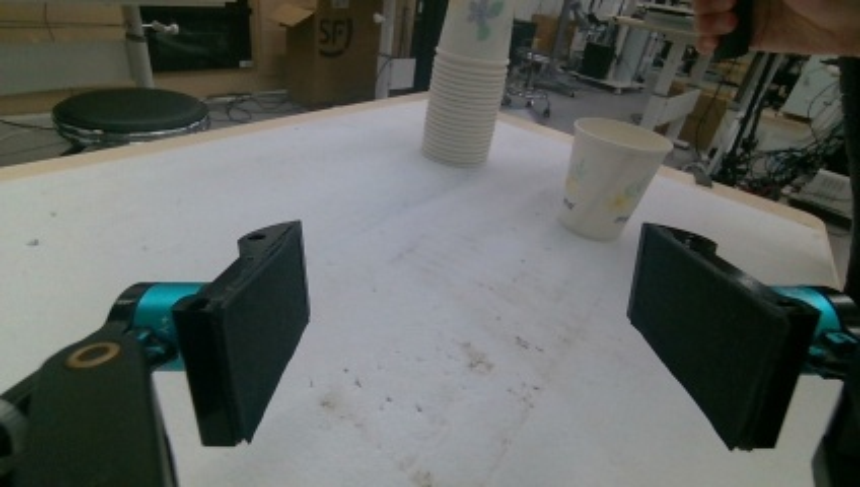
Input: To tow the cup at column 619, row 153 closer to the centre of the photo, which side of it should the rope be tied to, right or left?
Output: Left
Input: For the quickest grab of the cup at column 619, row 153, should the gripper parked at the left or right edge of the picture be used?
Output: Right
